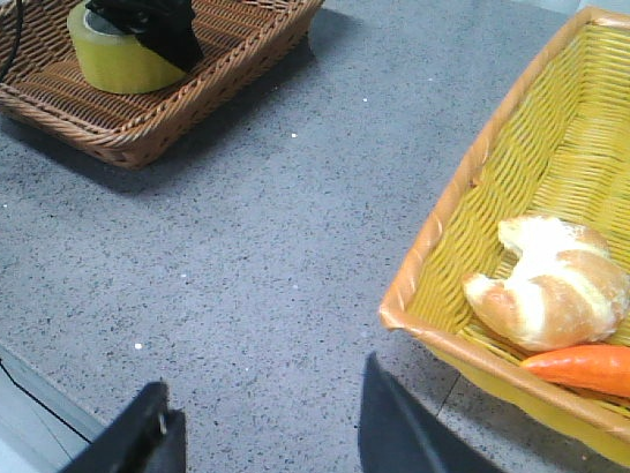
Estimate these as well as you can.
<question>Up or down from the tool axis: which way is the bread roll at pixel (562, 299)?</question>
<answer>Move the gripper down.</answer>
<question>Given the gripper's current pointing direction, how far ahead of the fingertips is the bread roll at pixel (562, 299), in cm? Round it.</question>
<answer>I'd say 19 cm.</answer>
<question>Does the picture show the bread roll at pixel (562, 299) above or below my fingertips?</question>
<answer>In the picture, the bread roll at pixel (562, 299) is above the fingertips.</answer>
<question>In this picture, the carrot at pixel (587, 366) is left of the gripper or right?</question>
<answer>right</answer>
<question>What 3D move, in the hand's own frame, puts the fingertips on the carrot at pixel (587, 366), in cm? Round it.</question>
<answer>It's 17 cm to the right, 9 cm down and 17 cm forward.</answer>
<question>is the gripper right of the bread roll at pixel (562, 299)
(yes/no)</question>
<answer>No.</answer>
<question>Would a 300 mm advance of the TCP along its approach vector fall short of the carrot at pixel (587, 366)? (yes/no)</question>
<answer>No.</answer>
